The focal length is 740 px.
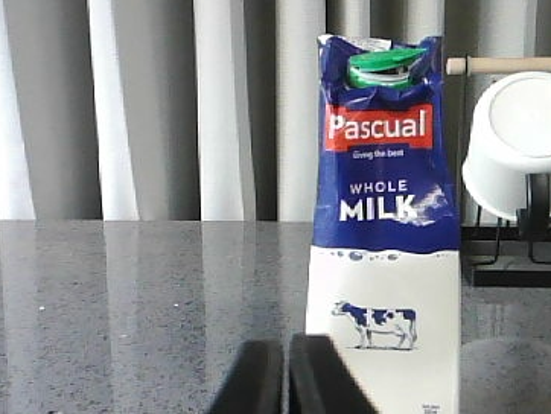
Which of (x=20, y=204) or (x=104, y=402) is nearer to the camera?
(x=104, y=402)

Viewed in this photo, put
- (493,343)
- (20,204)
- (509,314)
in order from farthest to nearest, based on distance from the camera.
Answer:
(20,204) > (509,314) > (493,343)

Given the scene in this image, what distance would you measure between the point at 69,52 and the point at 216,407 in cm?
76.5

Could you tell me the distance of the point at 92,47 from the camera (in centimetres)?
77.0

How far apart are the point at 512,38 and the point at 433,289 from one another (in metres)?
0.459

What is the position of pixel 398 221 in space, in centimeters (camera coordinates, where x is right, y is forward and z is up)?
(5.5, 33.0, -0.6)

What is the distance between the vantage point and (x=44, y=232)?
770 mm

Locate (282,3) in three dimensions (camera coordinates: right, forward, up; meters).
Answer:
(0.007, 0.744, 0.203)

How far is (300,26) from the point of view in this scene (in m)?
0.740

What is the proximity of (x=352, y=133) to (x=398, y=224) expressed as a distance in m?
0.046

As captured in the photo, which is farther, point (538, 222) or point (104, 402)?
point (538, 222)

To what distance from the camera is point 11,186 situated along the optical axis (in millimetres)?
814

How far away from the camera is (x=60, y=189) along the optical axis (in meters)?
0.824

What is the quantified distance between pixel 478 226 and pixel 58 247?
0.401 metres

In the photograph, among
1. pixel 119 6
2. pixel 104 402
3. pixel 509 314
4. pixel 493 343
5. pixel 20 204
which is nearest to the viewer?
pixel 104 402

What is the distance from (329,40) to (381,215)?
0.291 feet

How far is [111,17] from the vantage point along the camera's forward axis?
2.444 ft

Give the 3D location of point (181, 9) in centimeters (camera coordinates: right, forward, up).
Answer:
(-9.8, 78.8, 20.7)

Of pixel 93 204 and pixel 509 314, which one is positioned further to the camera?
pixel 93 204

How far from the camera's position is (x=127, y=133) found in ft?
2.551

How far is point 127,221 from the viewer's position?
0.803 meters

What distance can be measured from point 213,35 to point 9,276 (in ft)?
0.996

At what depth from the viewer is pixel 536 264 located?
60.7 cm
